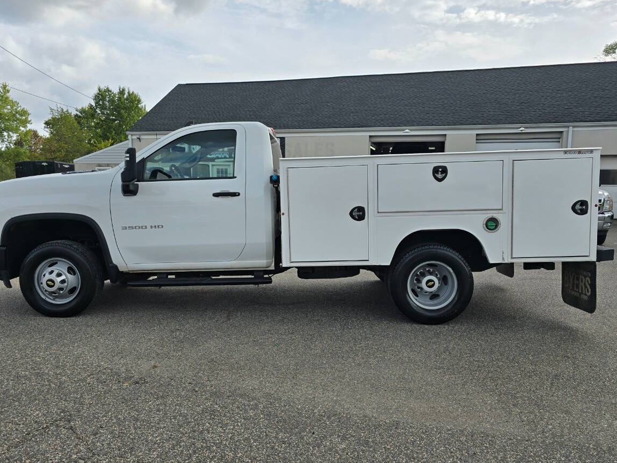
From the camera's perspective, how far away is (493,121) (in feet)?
61.3

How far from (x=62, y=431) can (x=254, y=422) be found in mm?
1191

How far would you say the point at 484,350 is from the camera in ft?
14.3

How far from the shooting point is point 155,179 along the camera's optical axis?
16.9 feet

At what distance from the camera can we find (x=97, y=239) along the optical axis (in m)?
5.49

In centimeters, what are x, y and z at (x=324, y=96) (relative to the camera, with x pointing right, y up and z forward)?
(73, 629, 2204)

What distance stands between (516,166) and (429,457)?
3.16 m

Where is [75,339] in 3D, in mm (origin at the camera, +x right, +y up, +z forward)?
(-2295, -1066, 4612)

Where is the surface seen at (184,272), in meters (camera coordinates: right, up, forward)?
(-1.41, -0.46, 5.34)

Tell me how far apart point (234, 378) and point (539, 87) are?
21403 millimetres

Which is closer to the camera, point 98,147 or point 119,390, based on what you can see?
point 119,390

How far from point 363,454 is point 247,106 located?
20.5 meters

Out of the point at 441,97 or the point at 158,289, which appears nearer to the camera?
the point at 158,289

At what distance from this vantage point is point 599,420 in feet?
10.1

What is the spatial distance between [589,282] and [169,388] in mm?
4204

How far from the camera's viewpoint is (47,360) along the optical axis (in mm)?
4062

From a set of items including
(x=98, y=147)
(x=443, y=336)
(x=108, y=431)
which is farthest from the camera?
(x=98, y=147)

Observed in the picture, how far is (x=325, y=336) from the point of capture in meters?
4.78

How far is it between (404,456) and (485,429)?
65 centimetres

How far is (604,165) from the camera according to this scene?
18.2m

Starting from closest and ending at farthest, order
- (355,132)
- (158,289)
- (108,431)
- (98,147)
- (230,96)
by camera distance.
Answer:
(108,431), (158,289), (355,132), (230,96), (98,147)

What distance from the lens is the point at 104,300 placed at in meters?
6.13

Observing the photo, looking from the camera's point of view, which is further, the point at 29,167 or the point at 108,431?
the point at 29,167
